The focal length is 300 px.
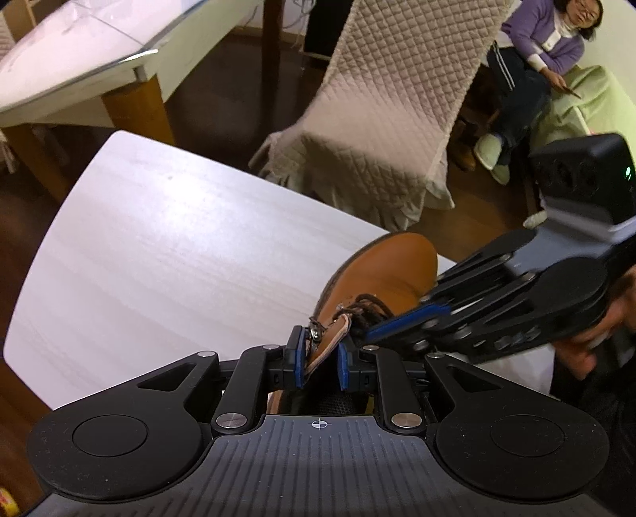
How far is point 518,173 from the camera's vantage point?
1.406 meters

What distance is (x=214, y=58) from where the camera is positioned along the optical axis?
134.6 centimetres

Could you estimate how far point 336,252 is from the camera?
1.074ft

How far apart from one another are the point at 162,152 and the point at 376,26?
727 millimetres

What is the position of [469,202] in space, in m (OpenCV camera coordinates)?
(0.721, -0.269, 1.263)

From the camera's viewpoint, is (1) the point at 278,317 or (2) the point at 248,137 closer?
(1) the point at 278,317

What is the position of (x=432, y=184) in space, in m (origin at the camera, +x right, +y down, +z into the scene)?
(0.306, -0.201, 0.738)

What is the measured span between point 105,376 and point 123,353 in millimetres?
36

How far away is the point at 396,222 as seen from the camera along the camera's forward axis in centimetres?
90.3

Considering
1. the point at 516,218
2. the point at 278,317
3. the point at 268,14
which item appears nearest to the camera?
the point at 278,317

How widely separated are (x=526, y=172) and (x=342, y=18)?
1283mm

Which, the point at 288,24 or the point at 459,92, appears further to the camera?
the point at 288,24

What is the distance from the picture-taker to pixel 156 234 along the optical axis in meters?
0.297

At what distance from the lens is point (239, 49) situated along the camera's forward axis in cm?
140.0

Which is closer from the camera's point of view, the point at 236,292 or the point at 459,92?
the point at 236,292

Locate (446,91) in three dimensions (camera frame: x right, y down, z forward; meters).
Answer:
(0.385, -0.502, 0.728)

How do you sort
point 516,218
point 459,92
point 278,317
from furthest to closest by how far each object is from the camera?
point 516,218 → point 459,92 → point 278,317

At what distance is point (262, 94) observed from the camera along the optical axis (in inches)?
50.29

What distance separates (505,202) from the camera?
1306 mm

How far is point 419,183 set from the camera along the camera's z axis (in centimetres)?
72.9

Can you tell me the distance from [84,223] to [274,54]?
127.3 centimetres

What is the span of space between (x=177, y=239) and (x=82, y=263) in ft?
0.419

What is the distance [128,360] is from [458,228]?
1276mm
